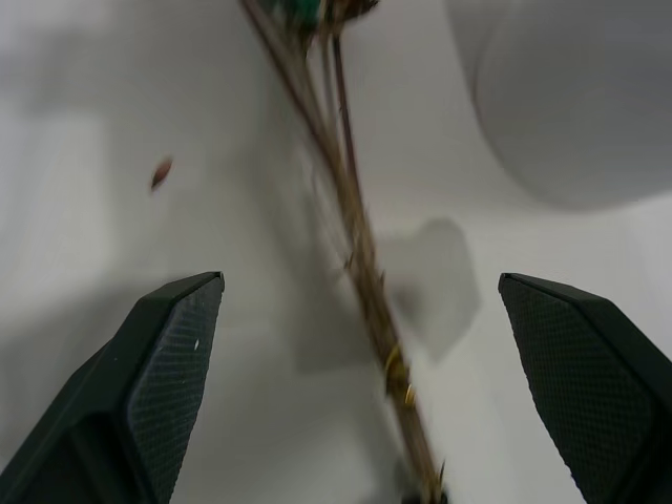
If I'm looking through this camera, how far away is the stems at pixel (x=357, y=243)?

12.2 centimetres or so.

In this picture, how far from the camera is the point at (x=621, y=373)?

The camera is 6.3 centimetres from the point at (x=621, y=373).

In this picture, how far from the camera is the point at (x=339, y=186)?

It's about 12.5 centimetres away.

